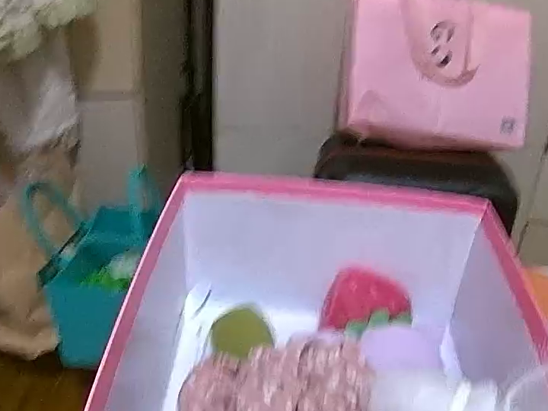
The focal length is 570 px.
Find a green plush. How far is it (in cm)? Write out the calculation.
Position in the image: (243, 330)
Opposite edges: (211, 345), (266, 320)
Apparent size = √((266 - 211)² + (345 - 320)²) = 60 px
Physical size ≈ 3.8 cm
Distance from the camera = focal length · physical size / apparent size = 570 · 3.8 / 60 = 36.1 cm
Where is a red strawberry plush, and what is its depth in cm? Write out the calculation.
Position in the image: (364, 300)
Opposite edges: (324, 298), (409, 298)
Apparent size = 409 - 324 = 85 px
Physical size ≈ 5.9 cm
Distance from the camera = focal length · physical size / apparent size = 570 · 5.9 / 85 = 39.6 cm
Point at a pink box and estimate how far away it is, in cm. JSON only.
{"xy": [129, 323], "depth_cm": 25.1}
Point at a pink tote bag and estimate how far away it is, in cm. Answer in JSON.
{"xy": [437, 64], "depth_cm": 89.0}
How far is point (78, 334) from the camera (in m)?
0.944
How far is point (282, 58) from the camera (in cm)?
97.4
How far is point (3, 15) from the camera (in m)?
0.720
